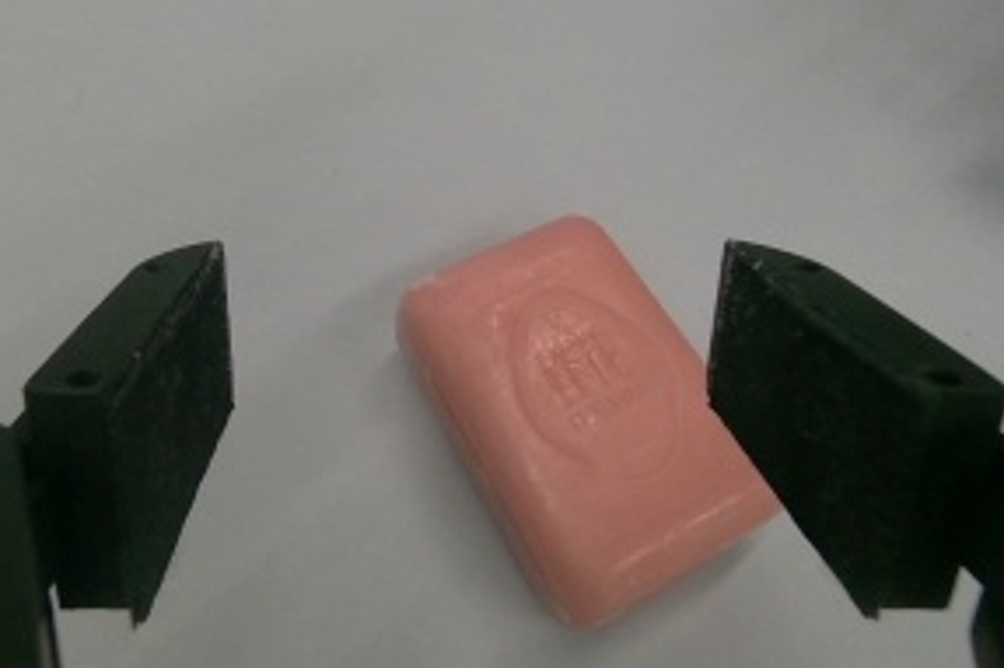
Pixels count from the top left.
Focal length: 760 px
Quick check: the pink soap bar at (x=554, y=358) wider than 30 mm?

yes

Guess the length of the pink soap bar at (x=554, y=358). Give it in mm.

about 74 mm

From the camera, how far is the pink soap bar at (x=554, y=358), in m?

about 0.158 m

